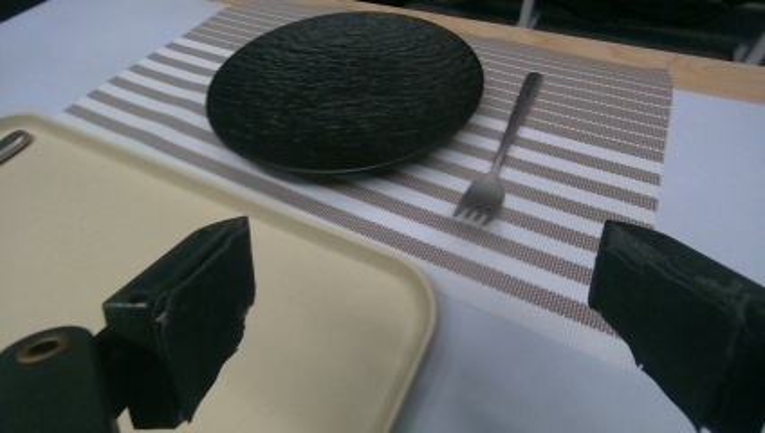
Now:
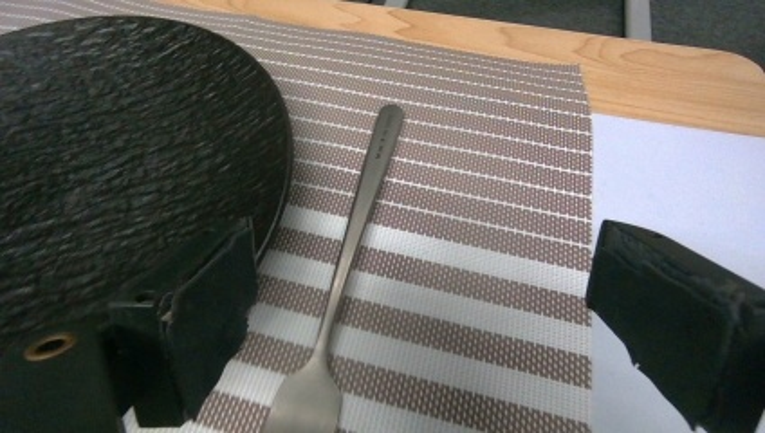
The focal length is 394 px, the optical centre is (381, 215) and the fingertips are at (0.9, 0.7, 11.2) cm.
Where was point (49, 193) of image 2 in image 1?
[340, 91]
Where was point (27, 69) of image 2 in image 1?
[328, 35]
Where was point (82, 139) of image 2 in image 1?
[356, 69]
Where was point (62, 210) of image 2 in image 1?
[346, 98]
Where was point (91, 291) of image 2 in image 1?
[370, 130]
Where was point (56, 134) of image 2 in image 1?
[342, 65]
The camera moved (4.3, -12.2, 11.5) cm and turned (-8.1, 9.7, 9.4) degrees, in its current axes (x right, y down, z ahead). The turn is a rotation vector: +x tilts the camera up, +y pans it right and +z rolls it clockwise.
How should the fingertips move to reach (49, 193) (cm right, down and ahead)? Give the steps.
Match in image 1: (340, 91)
Lens distortion: small
Corrected for the turn = (340, 91) rotated by (8.1, -9.7, -9.4) degrees = (240, 36)
Parallax in x = 240 - 49 = 191 px
Pixels from centre = 240 - 381 = -141 px
Depth = (focal length * move right - pixels from centre * move ahead) / parallax = (394 * 4.3 - (-141) * 11.5) / 191 = (1694.2 - (-1621.5)) / 191 = 3315.7 / 191 = 17.4 cm
Right of the camera ≈ -14.9 cm
Down from the camera ≈ -1.0 cm
Offset = (right, down, depth) - fingertips = (-14.9, -1.0, 17.4) - (0.9, 0.7, 11.2) = (-15.8, -1.7, 6.2) cm
Would closing now pinch that exact spot? no
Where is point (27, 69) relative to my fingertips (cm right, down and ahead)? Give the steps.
Match in image 1: (328, 35)
Lens distortion: small
Corrected for the turn = (328, 35) rotated by (8.1, -9.7, -9.4) degrees = (213, -29)
Parallax in x = 213 - 27 = 186 px
Pixels from centre = 213 - 381 = -168 px
Depth = (focal length * move right - pixels from centre * move ahead) / parallax = (394 * 4.3 - (-168) * 11.5) / 186 = (1694.2 - (-1932)) / 186 = 3626.2 / 186 = 19.5 cm
Right of the camera ≈ -17.7 cm
Down from the camera ≈ -7.3 cm
Offset = (right, down, depth) - fingertips = (-17.7, -7.3, 19.5) - (0.9, 0.7, 11.2) = (-18.6, -8.0, 8.3) cm
Would closing now pinch that exact spot? no
